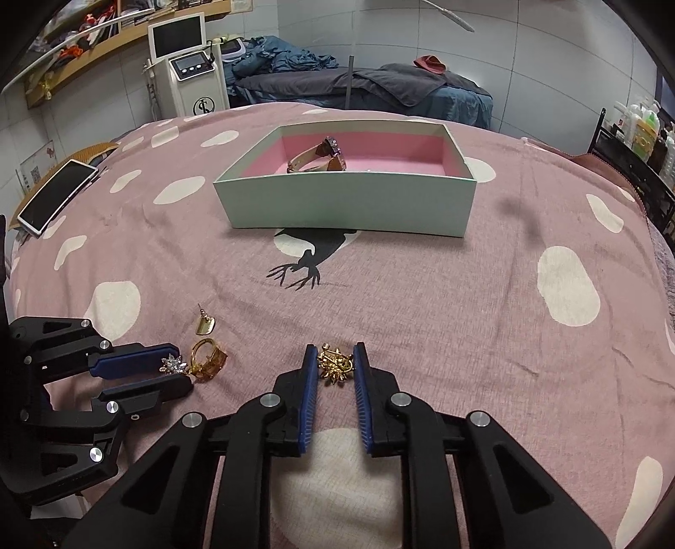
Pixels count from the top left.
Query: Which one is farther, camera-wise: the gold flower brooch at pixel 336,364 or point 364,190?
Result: Point 364,190
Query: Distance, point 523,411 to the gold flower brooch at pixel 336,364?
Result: 3.9 inches
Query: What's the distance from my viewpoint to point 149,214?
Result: 9.1 inches
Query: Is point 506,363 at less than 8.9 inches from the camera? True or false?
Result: True
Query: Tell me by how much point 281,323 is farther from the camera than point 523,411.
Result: 2.1 inches
